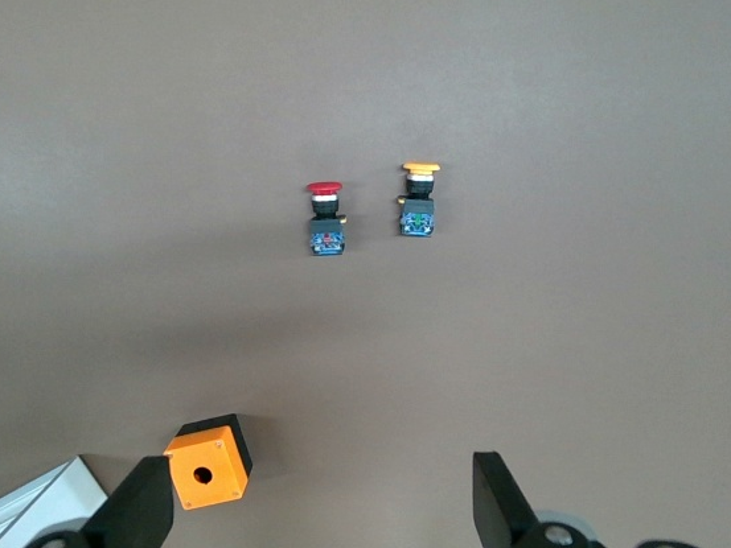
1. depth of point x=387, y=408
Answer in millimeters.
627 mm
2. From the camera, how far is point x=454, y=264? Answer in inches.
23.2 in
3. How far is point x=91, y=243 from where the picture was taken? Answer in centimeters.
58.2 cm
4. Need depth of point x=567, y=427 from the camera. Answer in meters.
0.632 m
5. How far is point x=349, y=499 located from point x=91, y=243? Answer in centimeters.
44.6 cm
